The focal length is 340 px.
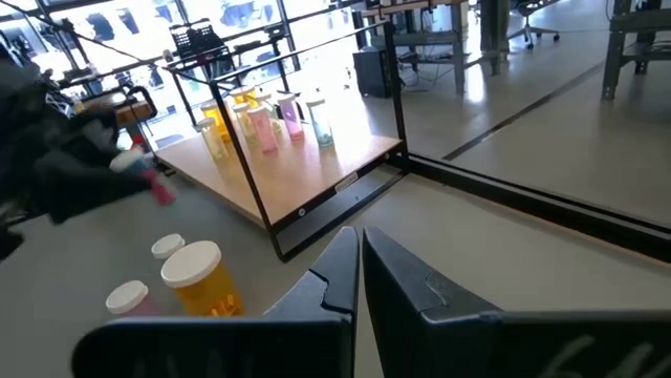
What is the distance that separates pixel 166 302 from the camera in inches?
13.00

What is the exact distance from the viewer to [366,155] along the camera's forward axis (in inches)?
15.96

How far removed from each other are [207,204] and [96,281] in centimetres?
16.2

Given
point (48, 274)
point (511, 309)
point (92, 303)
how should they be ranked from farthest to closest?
point (48, 274), point (92, 303), point (511, 309)

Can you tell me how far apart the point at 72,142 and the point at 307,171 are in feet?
0.74

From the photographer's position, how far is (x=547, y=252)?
277 millimetres

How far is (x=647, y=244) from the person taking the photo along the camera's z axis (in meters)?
0.25

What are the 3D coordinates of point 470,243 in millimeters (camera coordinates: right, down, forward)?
(124, 51, 307)

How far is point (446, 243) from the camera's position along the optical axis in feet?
1.03

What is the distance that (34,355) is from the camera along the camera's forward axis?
0.31 m

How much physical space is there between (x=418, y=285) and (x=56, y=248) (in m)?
0.59

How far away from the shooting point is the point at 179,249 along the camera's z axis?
0.28 metres

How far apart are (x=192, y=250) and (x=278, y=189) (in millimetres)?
129

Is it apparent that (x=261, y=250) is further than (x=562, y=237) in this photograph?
Yes

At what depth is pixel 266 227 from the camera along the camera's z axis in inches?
12.75

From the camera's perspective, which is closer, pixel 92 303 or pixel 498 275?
pixel 498 275

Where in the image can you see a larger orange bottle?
(201,277)

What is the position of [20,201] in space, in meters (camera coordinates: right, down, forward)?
(-0.237, 0.011, 0.256)
